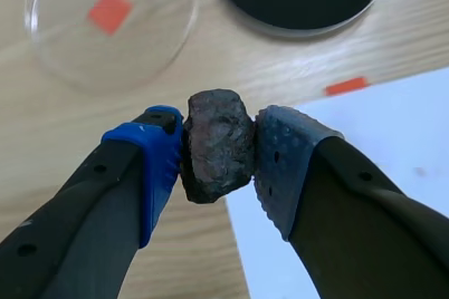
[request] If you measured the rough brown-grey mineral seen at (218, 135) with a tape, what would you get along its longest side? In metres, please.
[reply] My estimate is 0.033 metres.
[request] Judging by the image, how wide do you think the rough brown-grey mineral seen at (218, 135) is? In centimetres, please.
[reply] That'd be about 2.1 centimetres.
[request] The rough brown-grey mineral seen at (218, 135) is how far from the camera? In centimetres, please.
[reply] Close to 12.8 centimetres.
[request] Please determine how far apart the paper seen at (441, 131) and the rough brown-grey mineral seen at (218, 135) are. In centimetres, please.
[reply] Just about 13.1 centimetres.
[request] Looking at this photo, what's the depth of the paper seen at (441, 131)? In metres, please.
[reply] 0.198 metres, roughly.
